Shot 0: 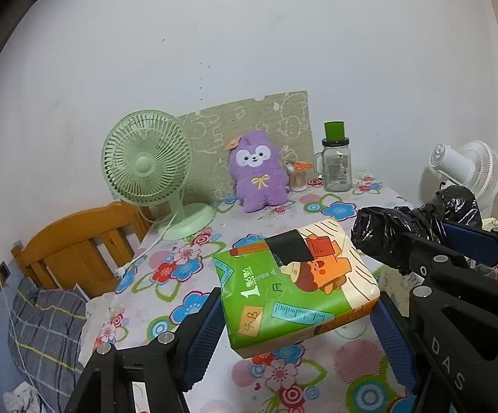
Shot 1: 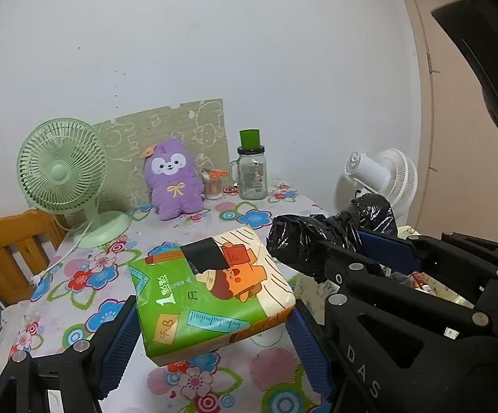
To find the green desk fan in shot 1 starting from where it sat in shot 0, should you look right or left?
Left
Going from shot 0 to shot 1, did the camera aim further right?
Yes
